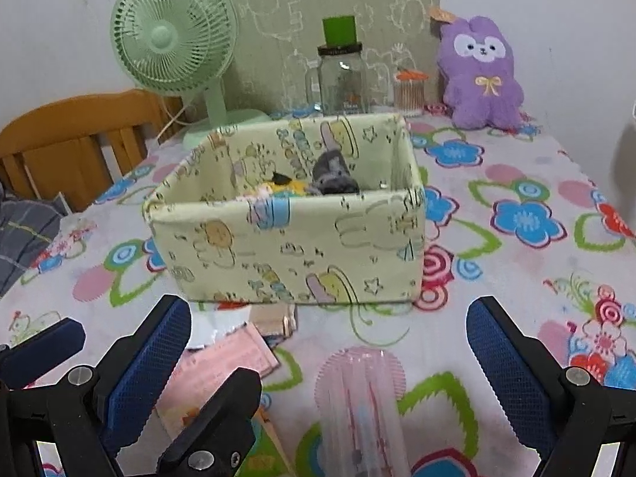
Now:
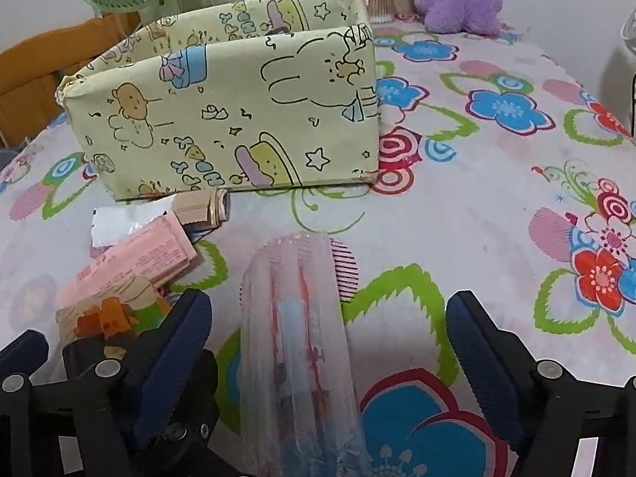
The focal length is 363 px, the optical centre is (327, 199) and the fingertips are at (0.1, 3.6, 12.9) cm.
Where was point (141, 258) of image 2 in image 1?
[229, 363]
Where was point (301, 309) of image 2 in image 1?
[372, 411]
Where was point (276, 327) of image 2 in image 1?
[354, 425]
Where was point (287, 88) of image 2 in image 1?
[354, 236]
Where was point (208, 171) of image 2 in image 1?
[281, 289]
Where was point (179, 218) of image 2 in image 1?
[259, 330]
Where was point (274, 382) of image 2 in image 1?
[353, 462]
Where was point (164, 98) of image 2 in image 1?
[249, 234]
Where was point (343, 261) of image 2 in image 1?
[395, 370]
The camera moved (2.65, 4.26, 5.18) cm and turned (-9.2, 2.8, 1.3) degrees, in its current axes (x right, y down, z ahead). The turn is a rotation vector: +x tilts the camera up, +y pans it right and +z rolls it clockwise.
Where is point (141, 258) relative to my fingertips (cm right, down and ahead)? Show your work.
In image 1: (229, 363)
Lens distortion: too large to triangulate
Estimated depth ≈ 17.3 cm
Right of the camera ≈ -9.9 cm
Down from the camera ≈ 3.1 cm
From the fingertips = (right, down, depth) - fingertips = (-9.9, 3.1, 17.3) - (0.1, 3.6, 12.9) = (-10.0, -0.5, 4.4) cm
Would closing now pinch that exact spot? no
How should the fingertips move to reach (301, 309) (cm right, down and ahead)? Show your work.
In image 1: (372, 411)
Lens distortion: too large to triangulate
Estimated depth ≈ 13.4 cm
Right of the camera = (x - centre x) * depth / focal length = (301 - 327) * 13.4 / 363 = -1.0 cm
Down from the camera = (y - centre y) * depth / focal length = (309 - 199) * 13.4 / 363 = 4.1 cm
From the fingertips = (right, down, depth) - fingertips = (-1.0, 4.1, 13.4) - (0.1, 3.6, 12.9) = (-1.1, 0.5, 0.5) cm
Would closing now pinch that exact spot? yes
